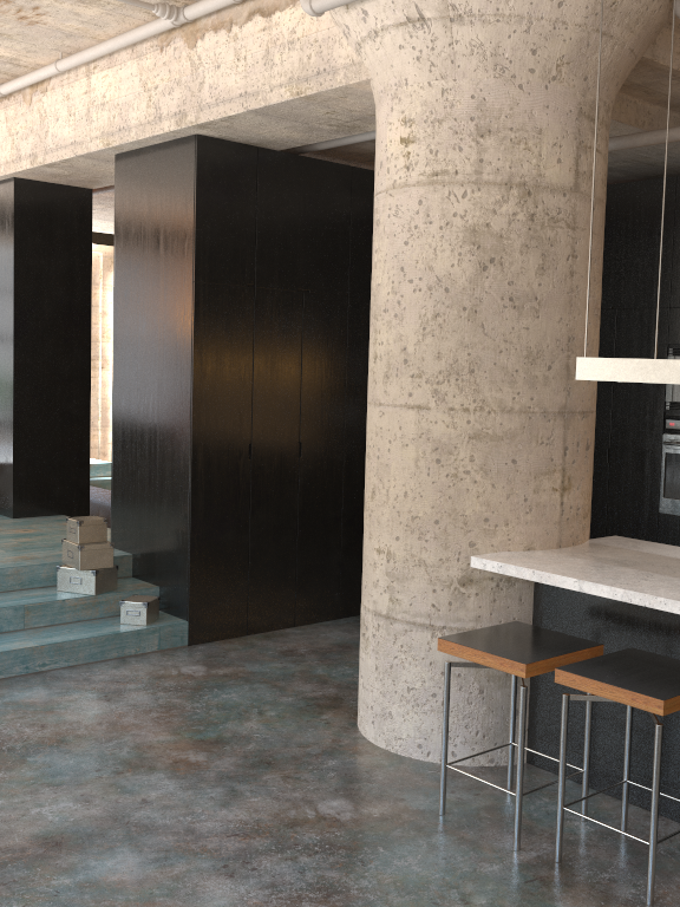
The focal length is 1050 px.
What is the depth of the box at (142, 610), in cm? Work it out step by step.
Edge pixels: (120, 610), (159, 610)
Real size ≈ 23.3 cm
Size in pixels = 159 − 120 = 39 px
Depth = focal length × real size ÷ size in pixels = 1050 × 23.3 ÷ 39 = 627.3 cm
